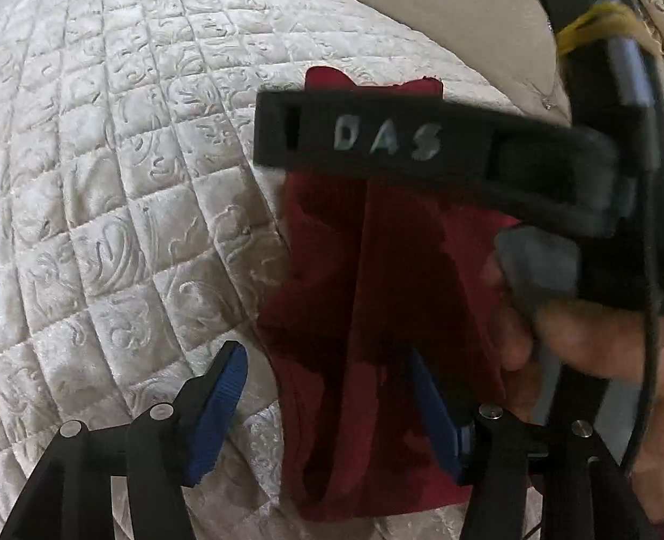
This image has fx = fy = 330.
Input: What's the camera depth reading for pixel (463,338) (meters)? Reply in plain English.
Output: Approximately 0.137 metres.
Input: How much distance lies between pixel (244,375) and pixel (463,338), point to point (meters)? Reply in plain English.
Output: Around 0.094 metres, point to point.
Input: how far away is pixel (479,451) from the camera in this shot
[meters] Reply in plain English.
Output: The camera is 0.064 metres from pixel (479,451).
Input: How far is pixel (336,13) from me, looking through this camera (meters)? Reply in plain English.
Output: Depth: 0.239 metres.
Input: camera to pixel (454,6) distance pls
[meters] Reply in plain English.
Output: Estimated at 0.268 metres.
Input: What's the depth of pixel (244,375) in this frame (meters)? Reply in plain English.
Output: It's 0.111 metres away.
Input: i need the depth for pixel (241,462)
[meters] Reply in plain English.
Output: 0.109 metres.
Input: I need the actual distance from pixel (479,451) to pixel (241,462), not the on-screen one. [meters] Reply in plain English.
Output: roughly 0.089 metres
